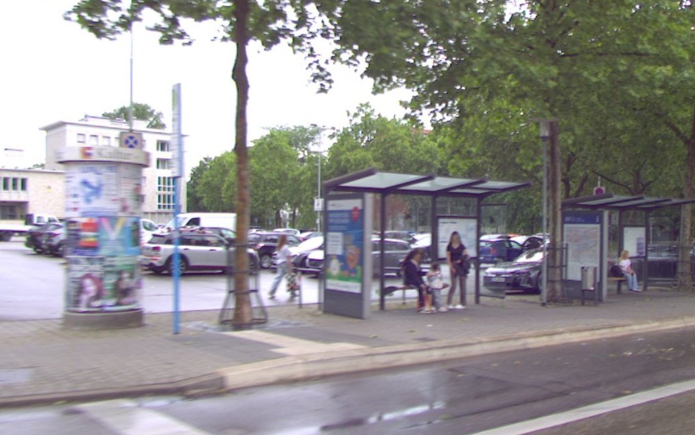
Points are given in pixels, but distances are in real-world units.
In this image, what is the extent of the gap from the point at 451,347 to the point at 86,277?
5.96 m

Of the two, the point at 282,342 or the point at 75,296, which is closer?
the point at 282,342

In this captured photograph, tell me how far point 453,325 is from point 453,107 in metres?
9.51

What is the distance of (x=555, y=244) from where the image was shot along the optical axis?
16645 mm

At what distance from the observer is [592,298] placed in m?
16.8

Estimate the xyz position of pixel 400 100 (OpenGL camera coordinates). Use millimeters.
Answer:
(1561, 3215, -19324)

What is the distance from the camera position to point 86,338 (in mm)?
9687

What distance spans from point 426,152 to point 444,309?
59411 millimetres

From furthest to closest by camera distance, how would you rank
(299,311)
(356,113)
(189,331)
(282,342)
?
(356,113) > (299,311) > (189,331) > (282,342)

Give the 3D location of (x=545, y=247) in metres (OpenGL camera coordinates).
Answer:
(4.69, -0.68, -15.50)

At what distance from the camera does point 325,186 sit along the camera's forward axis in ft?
44.8

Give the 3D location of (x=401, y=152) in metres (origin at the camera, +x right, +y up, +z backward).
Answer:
(5.94, 6.76, -72.11)

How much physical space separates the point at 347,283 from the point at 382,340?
12.5 feet

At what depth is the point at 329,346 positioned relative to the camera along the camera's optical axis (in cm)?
856

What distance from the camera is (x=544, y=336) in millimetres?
10328

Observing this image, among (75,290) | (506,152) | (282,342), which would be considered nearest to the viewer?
(282,342)

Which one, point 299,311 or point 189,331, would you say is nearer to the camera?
point 189,331

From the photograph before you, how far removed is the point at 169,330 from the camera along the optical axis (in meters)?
10.7

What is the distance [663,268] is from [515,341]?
616 inches

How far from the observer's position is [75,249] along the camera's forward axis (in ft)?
36.4

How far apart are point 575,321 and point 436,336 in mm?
3399

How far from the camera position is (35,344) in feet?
29.4

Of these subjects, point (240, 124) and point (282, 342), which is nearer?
point (282, 342)
